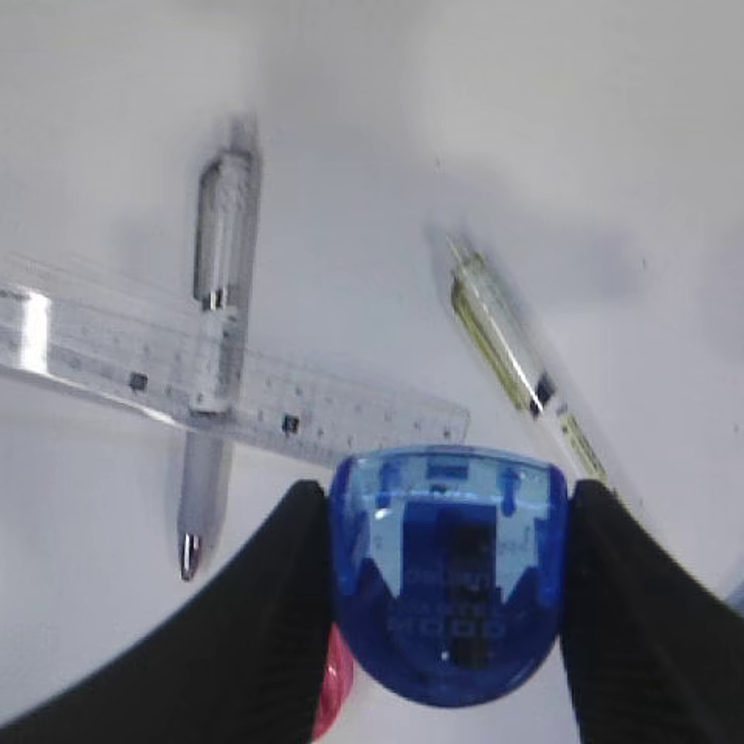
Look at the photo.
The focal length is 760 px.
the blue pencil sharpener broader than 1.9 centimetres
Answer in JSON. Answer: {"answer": true}
